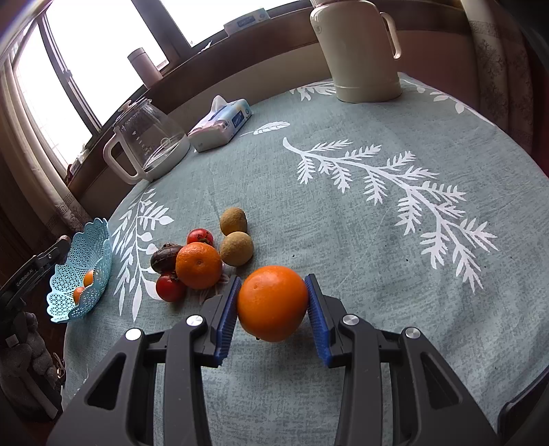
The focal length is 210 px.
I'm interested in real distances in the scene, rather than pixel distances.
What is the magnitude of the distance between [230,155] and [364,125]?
20.0 centimetres

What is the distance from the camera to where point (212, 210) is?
24.5 cm

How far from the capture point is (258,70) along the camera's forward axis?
470mm

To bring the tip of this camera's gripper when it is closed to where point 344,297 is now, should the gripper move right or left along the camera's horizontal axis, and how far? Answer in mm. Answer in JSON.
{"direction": "right", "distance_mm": 43}

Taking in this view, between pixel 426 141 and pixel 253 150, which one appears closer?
pixel 426 141

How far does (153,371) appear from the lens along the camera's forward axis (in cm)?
5.7

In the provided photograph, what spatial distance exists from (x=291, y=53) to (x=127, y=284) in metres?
0.635

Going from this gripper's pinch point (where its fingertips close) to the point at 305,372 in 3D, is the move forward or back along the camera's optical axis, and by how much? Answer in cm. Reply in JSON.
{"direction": "back", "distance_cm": 3.1}

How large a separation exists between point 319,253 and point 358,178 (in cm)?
8.1

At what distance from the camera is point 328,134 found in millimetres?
242

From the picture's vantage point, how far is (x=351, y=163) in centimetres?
19.3

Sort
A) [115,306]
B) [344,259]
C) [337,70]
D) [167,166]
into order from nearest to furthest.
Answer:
[344,259], [115,306], [337,70], [167,166]

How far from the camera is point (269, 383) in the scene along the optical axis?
3.98 inches

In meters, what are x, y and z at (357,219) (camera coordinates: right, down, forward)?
(0.064, -0.005, 0.152)

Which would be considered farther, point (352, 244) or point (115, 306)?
point (115, 306)

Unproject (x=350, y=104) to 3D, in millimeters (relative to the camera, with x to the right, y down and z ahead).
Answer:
(127, -200, 286)

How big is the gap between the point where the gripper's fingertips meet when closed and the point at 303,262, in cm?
3.0

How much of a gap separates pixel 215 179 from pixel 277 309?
0.235 metres

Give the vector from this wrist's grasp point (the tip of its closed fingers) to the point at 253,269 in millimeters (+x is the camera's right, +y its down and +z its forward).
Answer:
(-16, -3, 33)

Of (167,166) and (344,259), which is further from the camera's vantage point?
(167,166)

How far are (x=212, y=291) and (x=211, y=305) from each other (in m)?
0.083

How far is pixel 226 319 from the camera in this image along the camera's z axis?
8.3 centimetres

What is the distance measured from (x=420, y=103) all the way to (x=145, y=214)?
1.598ft

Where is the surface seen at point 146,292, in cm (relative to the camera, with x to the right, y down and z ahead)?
(-14.5, 7.6, 20.2)

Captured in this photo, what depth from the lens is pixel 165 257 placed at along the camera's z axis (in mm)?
173

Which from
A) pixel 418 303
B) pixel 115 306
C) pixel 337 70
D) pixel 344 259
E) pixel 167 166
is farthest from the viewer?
pixel 167 166

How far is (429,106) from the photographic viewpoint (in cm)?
20.1
